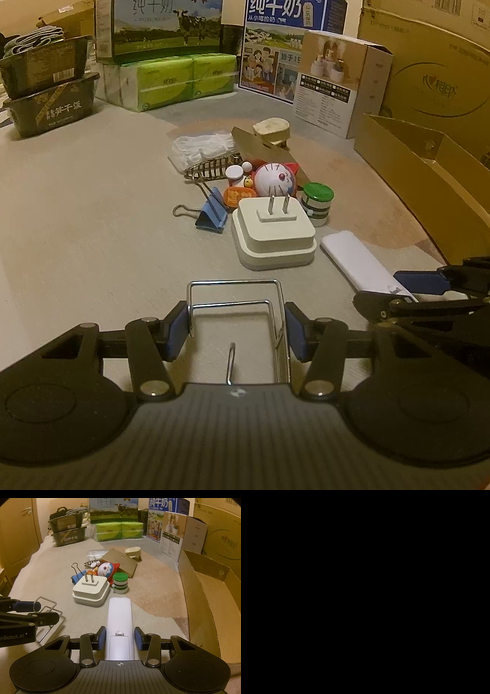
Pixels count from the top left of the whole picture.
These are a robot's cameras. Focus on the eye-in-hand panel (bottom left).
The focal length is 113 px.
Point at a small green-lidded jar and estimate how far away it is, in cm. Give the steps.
Pixel: (120, 584)
Edge pixels: (120, 594), (120, 572)
Size in pixels = 594 - 572 = 22 px
Physical size ≈ 4.3 cm
Depth = focal length * physical size / size in pixels = 113 * 4.3 / 22 = 22.1 cm
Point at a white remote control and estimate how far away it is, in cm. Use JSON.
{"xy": [119, 618], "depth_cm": 14.7}
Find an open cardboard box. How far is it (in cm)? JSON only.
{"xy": [211, 591], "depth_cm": 23.6}
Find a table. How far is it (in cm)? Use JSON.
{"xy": [45, 576], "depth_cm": 27.9}
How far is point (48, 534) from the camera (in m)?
1.02
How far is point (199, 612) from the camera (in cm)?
13.6
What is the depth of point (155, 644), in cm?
7.7
